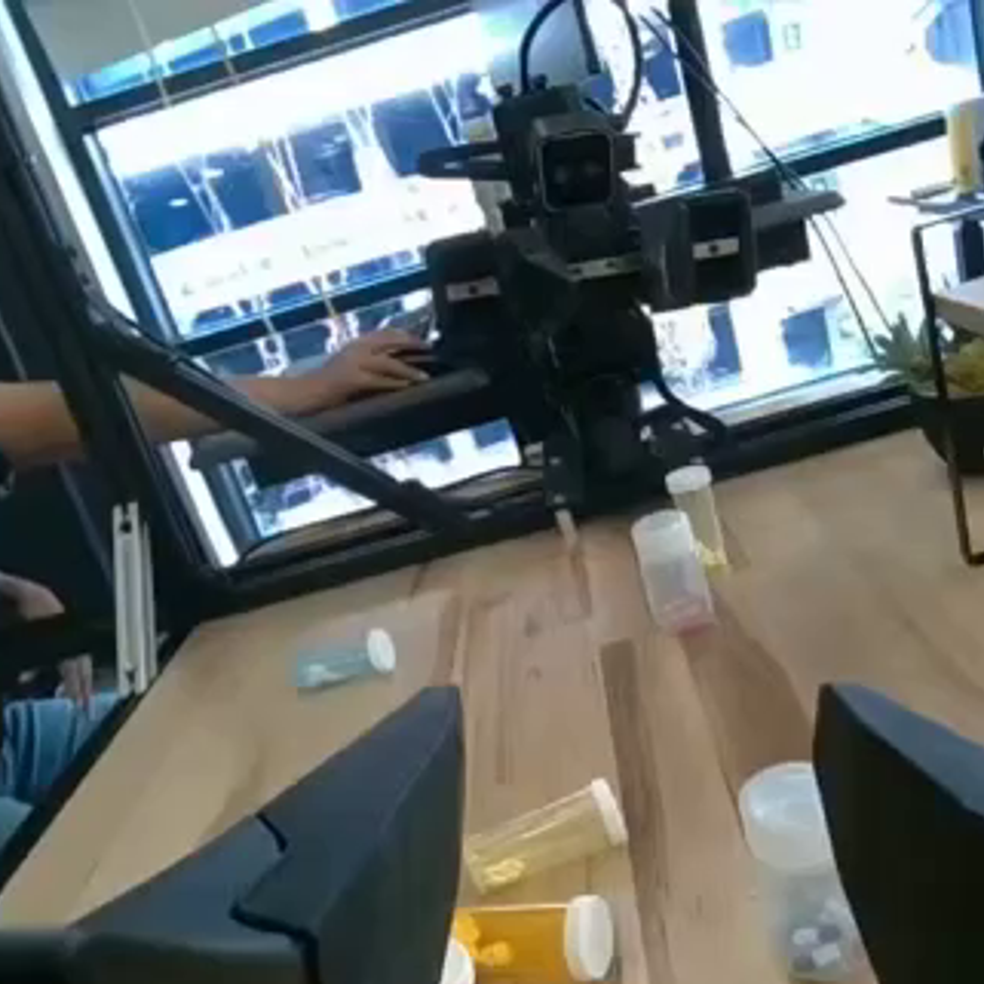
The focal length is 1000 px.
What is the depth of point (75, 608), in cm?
81.7
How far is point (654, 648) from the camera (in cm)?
53.4
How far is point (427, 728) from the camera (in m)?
0.092
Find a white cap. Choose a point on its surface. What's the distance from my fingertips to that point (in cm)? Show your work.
Where the fingertips would meet: at (661, 723), depth ≈ 10.9 cm
White cap: at (587, 915), depth ≈ 32.8 cm
Ahead = object depth − fingertip depth = 32.8 − 10.9 = 21.9 cm
Right of the fingertips ≈ -0.3 cm
Down from the fingertips ≈ 10.1 cm
Total distance = √(ahead² + right² + down²) = √(21.9² + (-0.3)² + 10.1²) = 24.1 cm
